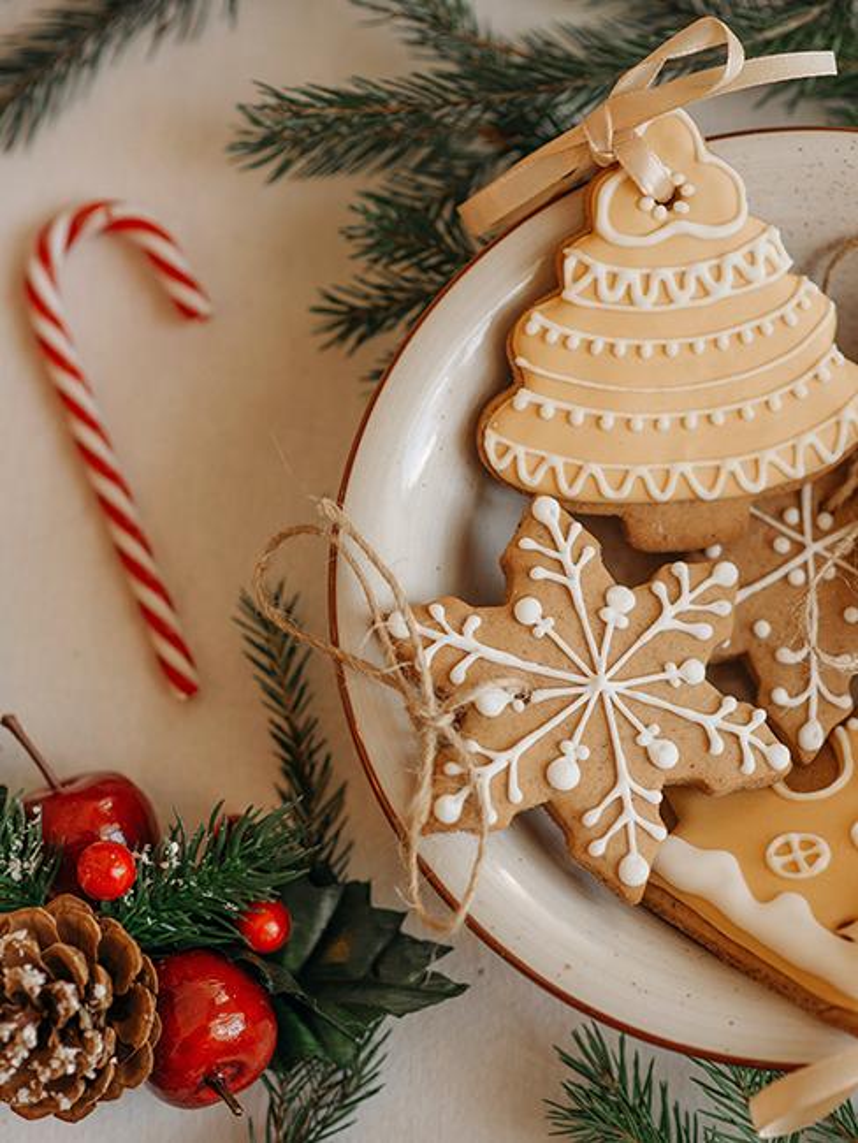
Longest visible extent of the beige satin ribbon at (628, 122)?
99 mm
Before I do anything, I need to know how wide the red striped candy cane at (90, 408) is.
50 mm
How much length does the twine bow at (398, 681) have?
102 mm
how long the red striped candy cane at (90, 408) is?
144 mm
